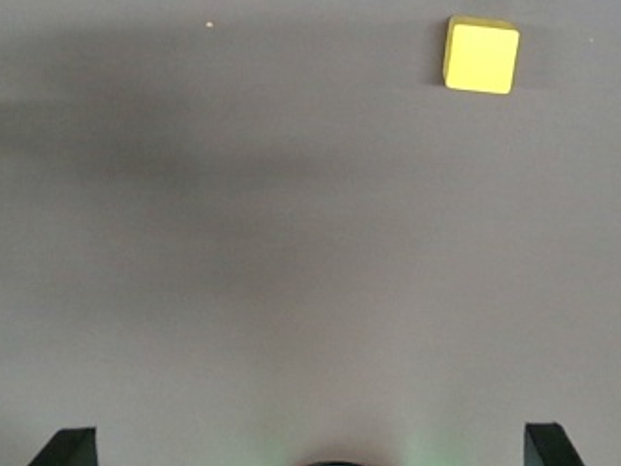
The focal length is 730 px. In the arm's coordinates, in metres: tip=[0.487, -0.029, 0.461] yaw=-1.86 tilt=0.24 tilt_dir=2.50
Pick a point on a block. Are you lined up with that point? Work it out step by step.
Block: at (481, 58)
Where the gripper would land: (386, 61)
Error right in the image ≈ 0.074 m
Error up in the image ≈ 0.012 m
Image right, in the arm's axes = (cos(yaw), sin(yaw)) = (cos(-1.86), sin(-1.86)) = (-0.285, -0.958)
Image up, in the arm's axes = (-sin(yaw), cos(yaw)) = (0.958, -0.285)
Move = error right × image right + error up × image up = 0.074 × (-0.285, -0.958) + 0.012 × (0.958, -0.285) = (-0.010, -0.074) m
Target = tip + move = (0.487, -0.029) + (-0.010, -0.074) = (0.477, -0.103) m
Distance to move = √((-0.010)² + (-0.074)²) = 0.075 m
Lined up (within 0.02 m)? 0.075 ≥ 0.02, so no
